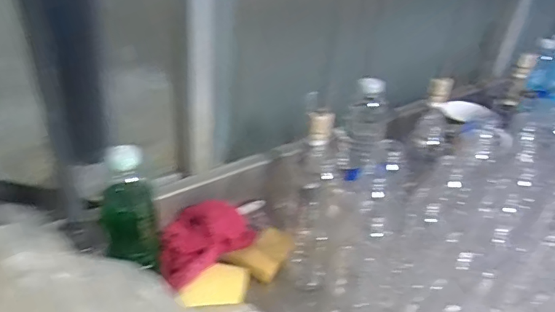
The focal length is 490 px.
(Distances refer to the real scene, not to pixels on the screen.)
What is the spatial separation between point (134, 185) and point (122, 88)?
0.193m

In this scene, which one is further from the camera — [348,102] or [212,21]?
[348,102]

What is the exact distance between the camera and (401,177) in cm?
58.8

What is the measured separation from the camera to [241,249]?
64.6 centimetres

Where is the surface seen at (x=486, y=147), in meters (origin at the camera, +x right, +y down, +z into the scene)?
(0.268, -0.011, 0.623)

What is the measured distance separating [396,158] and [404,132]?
0.870ft

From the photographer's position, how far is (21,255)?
216mm

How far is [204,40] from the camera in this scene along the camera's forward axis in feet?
2.105

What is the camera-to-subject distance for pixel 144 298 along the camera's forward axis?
0.263m

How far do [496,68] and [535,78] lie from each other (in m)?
0.132

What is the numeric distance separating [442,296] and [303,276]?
7.01 inches

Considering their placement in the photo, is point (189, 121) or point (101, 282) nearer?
point (101, 282)

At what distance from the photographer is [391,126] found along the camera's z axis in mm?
847

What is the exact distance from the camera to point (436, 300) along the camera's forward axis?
0.589 meters

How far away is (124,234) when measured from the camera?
0.540m

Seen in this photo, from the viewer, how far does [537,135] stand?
2.131 feet

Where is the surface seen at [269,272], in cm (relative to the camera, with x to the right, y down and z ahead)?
(-1.1, 15.6, 65.2)

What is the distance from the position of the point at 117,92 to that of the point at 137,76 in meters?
0.035

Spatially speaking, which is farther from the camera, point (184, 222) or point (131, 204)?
point (184, 222)

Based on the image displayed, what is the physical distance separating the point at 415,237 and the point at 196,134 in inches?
13.43

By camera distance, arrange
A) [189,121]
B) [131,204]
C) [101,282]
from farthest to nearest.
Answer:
[189,121] > [131,204] > [101,282]

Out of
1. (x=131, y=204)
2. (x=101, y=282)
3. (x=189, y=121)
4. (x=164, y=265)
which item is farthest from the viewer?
(x=189, y=121)

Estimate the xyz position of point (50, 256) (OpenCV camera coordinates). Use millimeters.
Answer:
(-106, 47, 227)
